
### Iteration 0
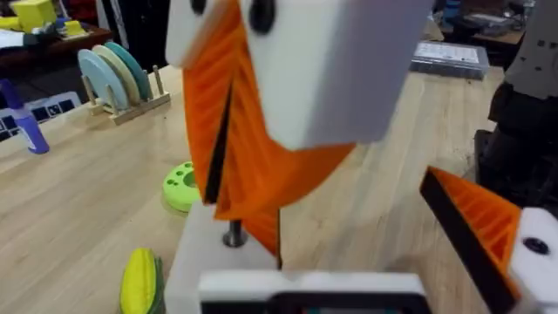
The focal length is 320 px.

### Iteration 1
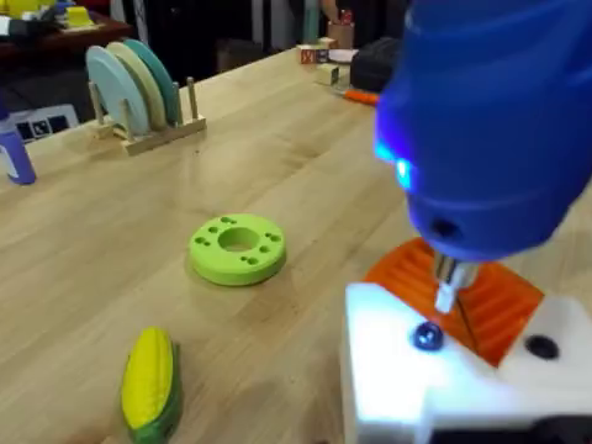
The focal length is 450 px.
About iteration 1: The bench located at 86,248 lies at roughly 17 inches from the camera.
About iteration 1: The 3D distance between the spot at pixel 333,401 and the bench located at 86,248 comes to 11 inches.
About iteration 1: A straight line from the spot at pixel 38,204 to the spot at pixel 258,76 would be 19 inches long.
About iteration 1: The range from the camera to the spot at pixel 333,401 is 12 inches.
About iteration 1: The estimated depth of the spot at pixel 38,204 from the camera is 20 inches.
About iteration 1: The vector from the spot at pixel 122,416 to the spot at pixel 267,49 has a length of 97 inches.
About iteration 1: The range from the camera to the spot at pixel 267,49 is 99 inches.
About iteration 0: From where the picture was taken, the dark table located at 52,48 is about 50 inches away.
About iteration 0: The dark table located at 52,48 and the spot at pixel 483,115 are 59 inches apart.
